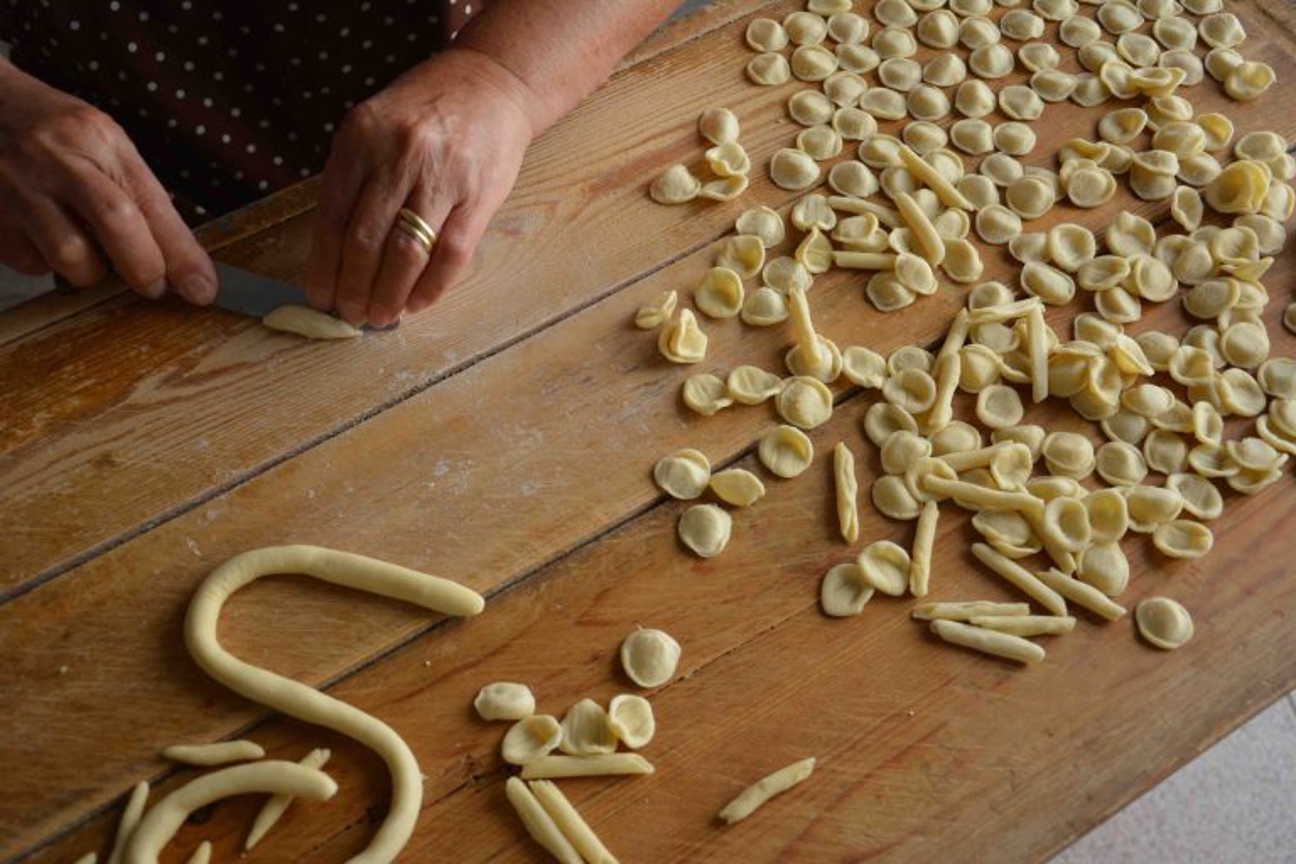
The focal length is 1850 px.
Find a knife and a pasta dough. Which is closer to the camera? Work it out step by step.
Knife: at (259, 294), depth ≈ 84.4 cm
Pasta dough: at (586, 766), depth ≈ 74.5 cm
Depths: 74.5 < 84.4
Closer: pasta dough
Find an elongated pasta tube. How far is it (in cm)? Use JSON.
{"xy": [988, 642], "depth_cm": 77.6}
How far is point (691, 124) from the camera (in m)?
0.923
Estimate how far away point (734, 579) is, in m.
0.793
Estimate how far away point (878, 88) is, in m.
0.945
